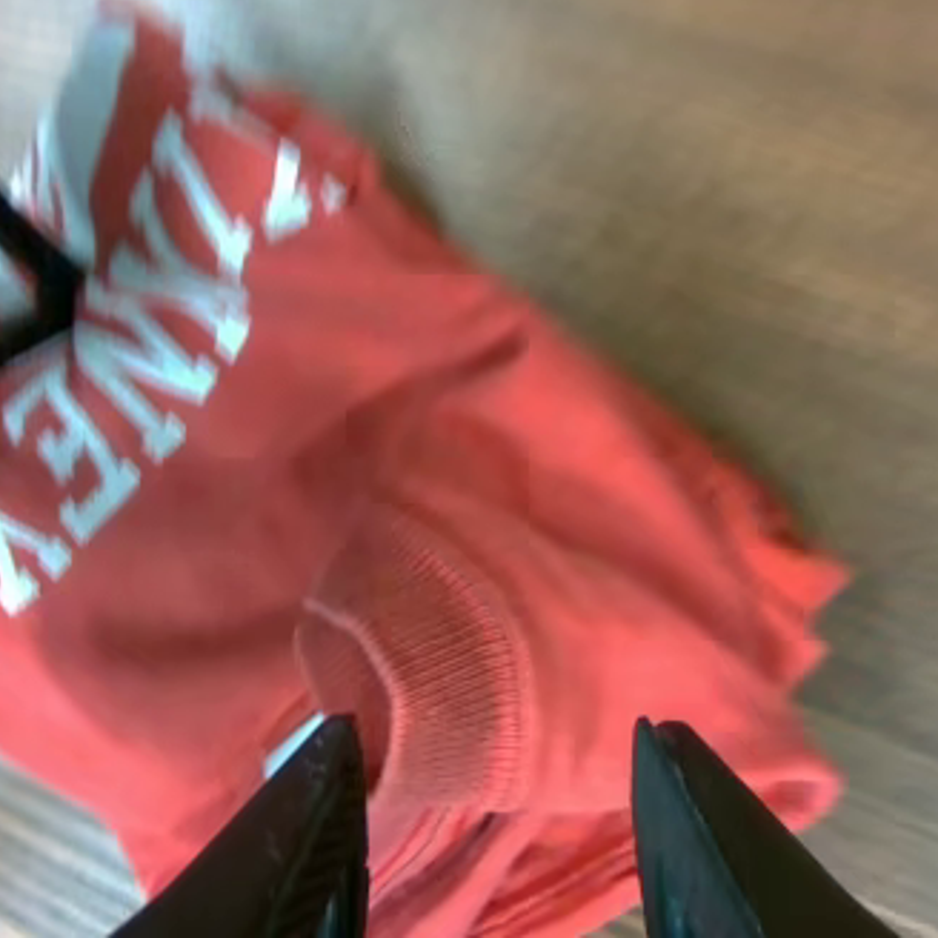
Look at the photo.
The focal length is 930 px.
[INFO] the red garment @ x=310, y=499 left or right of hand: left
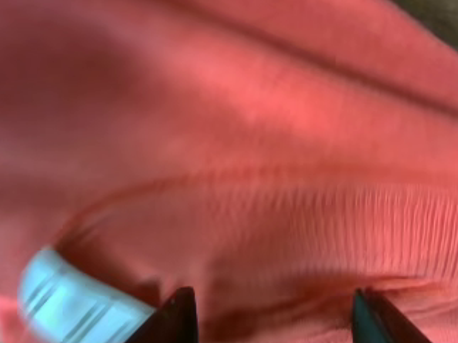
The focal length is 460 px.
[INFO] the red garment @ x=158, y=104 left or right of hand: left
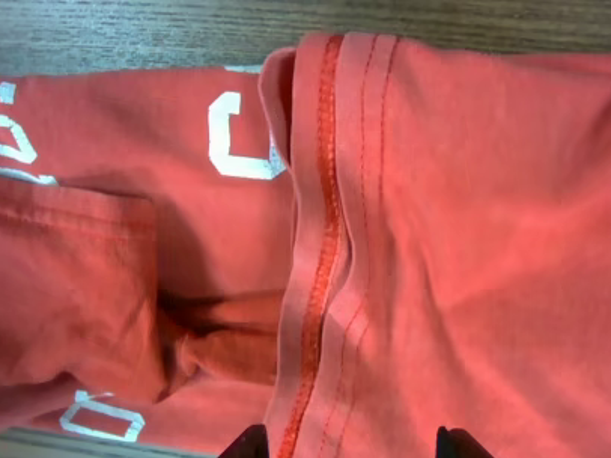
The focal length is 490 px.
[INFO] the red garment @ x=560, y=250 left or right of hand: right
